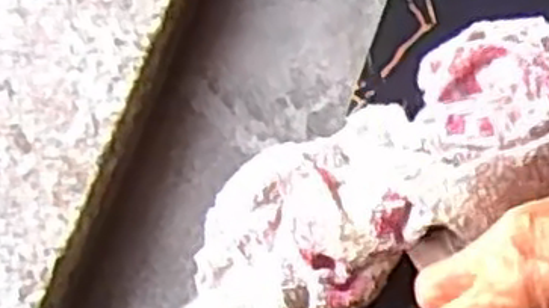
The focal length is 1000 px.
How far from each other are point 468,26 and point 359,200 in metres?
0.124

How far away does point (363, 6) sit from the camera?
0.522m

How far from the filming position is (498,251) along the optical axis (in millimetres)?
383

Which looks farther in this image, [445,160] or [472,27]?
[472,27]

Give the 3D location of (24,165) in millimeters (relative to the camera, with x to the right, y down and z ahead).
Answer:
(-116, 5, 470)

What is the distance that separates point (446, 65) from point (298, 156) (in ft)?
0.279

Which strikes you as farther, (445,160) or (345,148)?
(345,148)

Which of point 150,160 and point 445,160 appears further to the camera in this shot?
point 150,160

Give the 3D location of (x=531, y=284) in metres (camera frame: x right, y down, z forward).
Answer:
(0.097, 0.049, 0.371)

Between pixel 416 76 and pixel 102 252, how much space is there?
179mm

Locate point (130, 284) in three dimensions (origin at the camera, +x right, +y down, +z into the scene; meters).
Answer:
(-0.069, 0.063, 0.483)

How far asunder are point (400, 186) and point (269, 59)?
0.118 m

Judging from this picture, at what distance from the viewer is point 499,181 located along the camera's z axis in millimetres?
431

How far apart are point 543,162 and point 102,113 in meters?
0.206

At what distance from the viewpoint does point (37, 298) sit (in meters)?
0.448

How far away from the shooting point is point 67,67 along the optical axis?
0.487 meters

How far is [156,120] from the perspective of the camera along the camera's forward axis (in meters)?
0.511

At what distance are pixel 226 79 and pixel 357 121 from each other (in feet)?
0.244

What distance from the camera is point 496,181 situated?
1.412ft

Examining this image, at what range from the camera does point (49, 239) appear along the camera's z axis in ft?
1.500

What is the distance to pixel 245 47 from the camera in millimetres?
518
